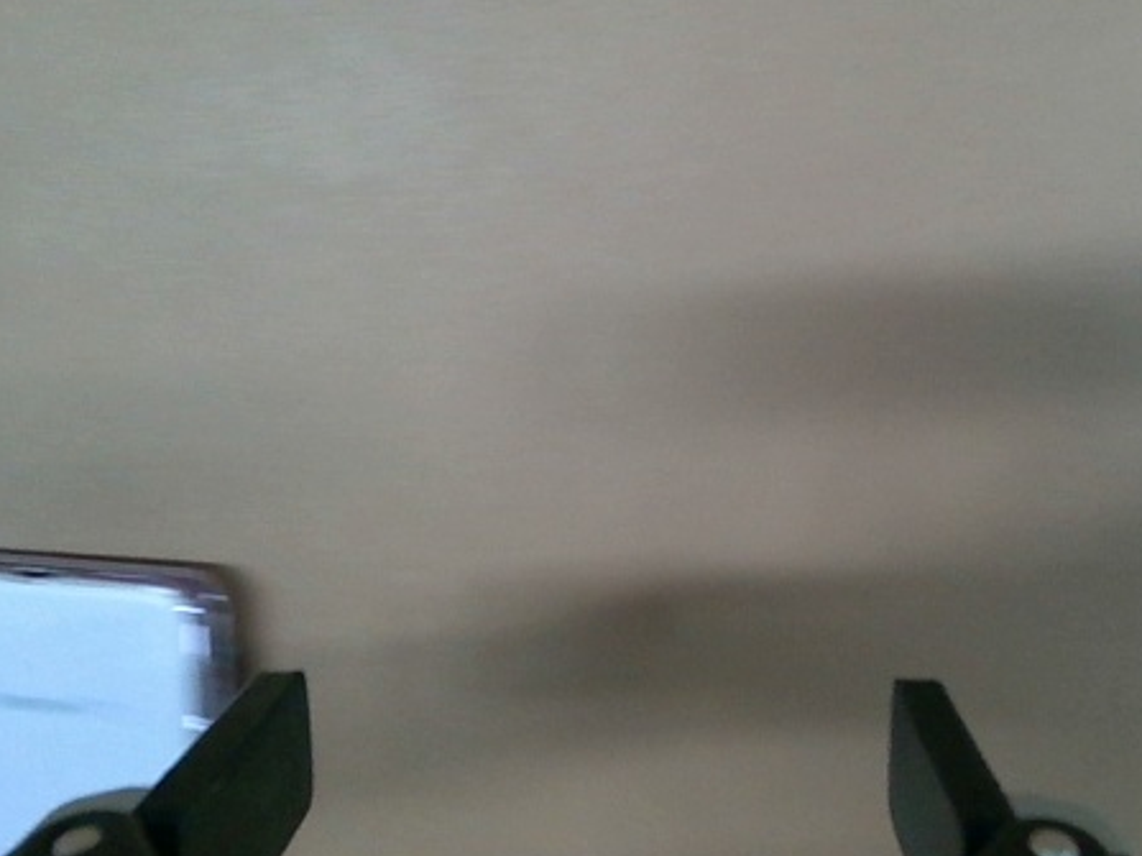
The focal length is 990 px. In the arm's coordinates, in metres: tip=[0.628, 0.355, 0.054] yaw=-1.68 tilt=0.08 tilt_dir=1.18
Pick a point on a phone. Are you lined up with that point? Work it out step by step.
Phone: at (29, 711)
Spot straight below the gripper: (647, 584)
Offset right in the image ~ -0.136 m
Offset up in the image ~ -0.025 m
Image right, in the arm's axes = (cos(yaw), sin(yaw)) = (cos(-1.68), sin(-1.68)) = (-0.109, -0.994)
Image up, in the arm's axes = (-sin(yaw), cos(yaw)) = (0.994, -0.109)
Move = offset right * image right + offset up * image up = -0.136 * (-0.109, -0.994) + (-0.025) * (0.994, -0.109) = (-0.010, 0.138) m
New position = tip + move = (0.628, 0.355) + (-0.010, 0.138) = (0.618, 0.493) m
Length of the move = sqrt((-0.010)**2 + 0.138**2) = 0.138 m
Lined up (within 0.02 m)? 0.138 >= 0.02, so no
